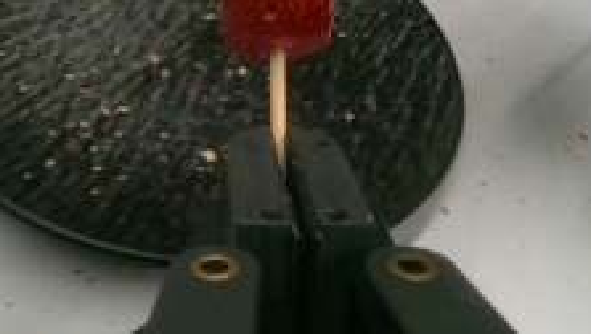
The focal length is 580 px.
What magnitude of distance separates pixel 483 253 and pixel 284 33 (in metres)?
0.142

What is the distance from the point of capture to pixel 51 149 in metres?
0.168

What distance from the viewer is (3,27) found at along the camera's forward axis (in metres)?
0.196

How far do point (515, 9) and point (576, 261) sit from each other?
158mm

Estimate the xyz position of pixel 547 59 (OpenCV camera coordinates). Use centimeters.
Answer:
(12.3, -5.3, 30.0)

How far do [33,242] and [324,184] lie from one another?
11.4 centimetres

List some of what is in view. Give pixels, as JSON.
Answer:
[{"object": "thin wooden skewer", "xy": [279, 96]}]

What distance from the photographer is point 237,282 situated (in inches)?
2.73

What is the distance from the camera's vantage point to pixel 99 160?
6.82 inches

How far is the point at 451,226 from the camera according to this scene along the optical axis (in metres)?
0.215

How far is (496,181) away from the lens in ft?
0.774

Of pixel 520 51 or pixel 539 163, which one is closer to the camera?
pixel 539 163

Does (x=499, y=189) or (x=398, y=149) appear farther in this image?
(x=499, y=189)

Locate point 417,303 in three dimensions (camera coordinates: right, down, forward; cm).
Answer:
(1.3, 1.5, 6.7)

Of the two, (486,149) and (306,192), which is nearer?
(306,192)

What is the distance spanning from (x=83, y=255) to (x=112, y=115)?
5.0 centimetres

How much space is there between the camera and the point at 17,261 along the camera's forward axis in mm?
160

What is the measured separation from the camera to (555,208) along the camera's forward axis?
9.25 inches
